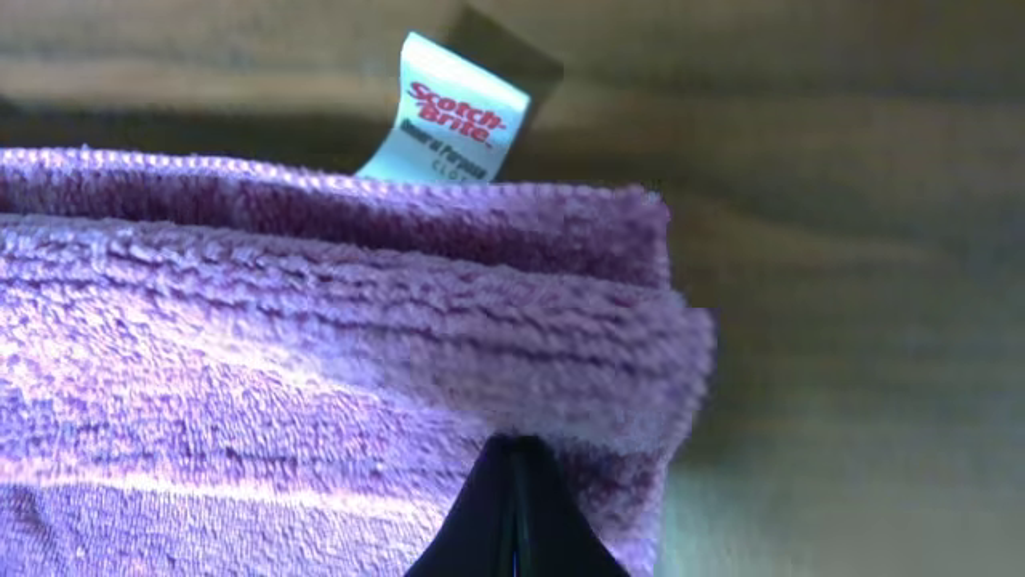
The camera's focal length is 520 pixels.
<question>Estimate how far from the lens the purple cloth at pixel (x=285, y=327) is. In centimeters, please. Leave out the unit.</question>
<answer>9.3</answer>
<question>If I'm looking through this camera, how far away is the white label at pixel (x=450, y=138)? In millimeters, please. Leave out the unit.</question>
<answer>91</answer>
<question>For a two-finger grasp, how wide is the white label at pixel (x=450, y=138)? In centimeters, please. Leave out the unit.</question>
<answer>2.0</answer>
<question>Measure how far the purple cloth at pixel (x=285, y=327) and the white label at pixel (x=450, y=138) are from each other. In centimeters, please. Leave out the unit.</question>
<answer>4.5</answer>
